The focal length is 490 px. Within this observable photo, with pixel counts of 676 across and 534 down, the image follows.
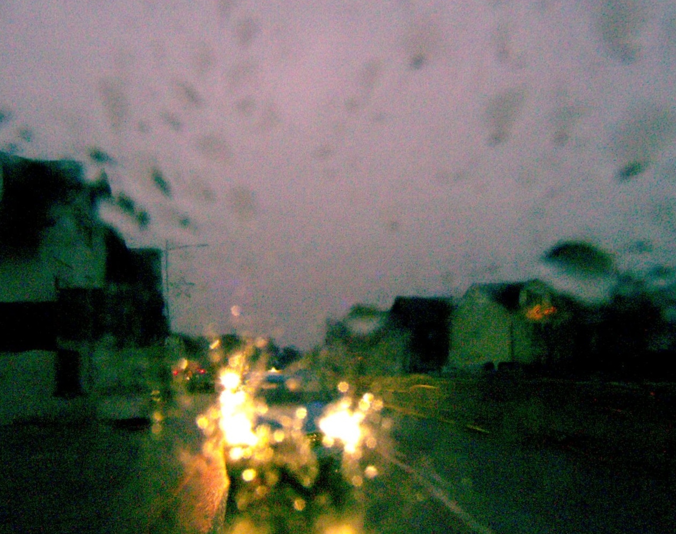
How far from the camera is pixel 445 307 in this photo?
64.2m

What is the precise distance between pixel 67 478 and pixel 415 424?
9573 millimetres

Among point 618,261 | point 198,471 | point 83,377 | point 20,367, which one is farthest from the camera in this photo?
point 618,261

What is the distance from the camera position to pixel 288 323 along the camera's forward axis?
642 centimetres

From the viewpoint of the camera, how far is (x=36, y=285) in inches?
641

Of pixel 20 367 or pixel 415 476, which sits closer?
pixel 415 476

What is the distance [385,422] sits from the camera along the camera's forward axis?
47.0ft

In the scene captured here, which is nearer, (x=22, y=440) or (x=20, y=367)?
(x=22, y=440)

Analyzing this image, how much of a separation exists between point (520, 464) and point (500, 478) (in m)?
1.27

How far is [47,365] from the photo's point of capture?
12987mm

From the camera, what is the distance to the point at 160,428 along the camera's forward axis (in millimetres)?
13524

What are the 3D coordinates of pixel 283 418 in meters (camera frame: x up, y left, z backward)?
(-2.03, 0.72, -6.32)

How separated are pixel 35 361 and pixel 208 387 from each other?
898 inches

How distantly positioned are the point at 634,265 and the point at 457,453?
126 feet

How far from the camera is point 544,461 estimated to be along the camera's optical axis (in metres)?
8.13

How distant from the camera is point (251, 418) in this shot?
6761 millimetres

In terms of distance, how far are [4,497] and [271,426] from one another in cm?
383

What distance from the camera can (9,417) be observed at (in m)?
12.5

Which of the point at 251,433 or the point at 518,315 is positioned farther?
the point at 518,315

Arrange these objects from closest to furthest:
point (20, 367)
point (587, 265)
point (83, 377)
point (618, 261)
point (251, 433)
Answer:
point (251, 433), point (20, 367), point (83, 377), point (618, 261), point (587, 265)

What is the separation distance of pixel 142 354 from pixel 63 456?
85.1 feet

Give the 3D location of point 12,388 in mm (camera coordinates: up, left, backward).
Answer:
(-3307, 9142, -12657)

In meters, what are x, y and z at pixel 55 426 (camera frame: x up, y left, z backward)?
(-4.41, 8.05, -12.69)
